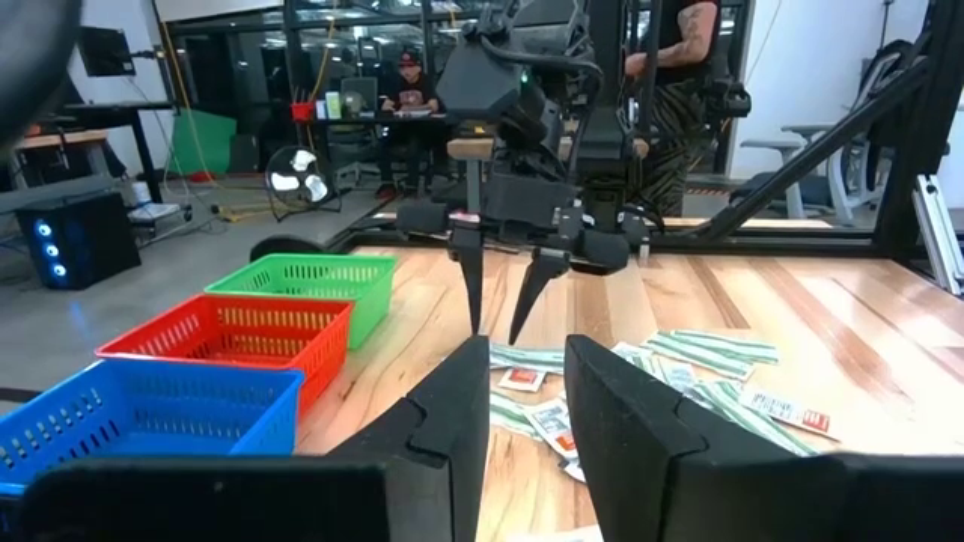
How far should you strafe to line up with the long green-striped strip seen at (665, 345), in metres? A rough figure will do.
right: 0.15 m
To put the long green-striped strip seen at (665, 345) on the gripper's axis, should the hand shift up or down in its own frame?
down
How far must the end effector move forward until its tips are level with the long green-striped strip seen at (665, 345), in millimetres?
approximately 295 mm
